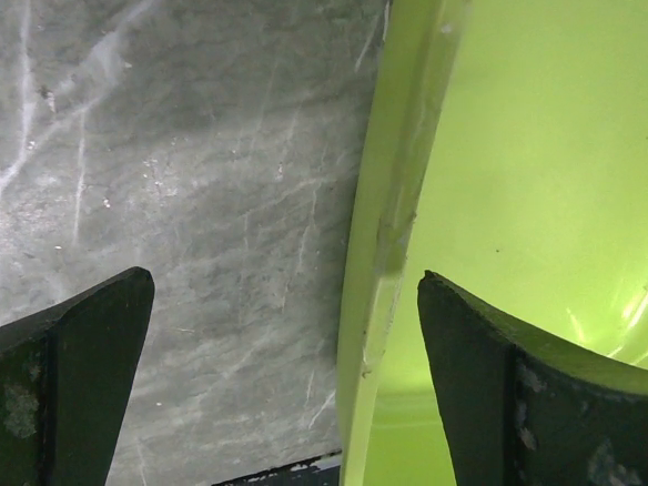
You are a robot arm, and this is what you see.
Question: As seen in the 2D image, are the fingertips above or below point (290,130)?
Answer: below

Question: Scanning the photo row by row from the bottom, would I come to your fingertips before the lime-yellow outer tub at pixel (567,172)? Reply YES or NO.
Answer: YES

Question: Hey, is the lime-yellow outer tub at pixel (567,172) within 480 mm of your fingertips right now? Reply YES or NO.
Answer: YES

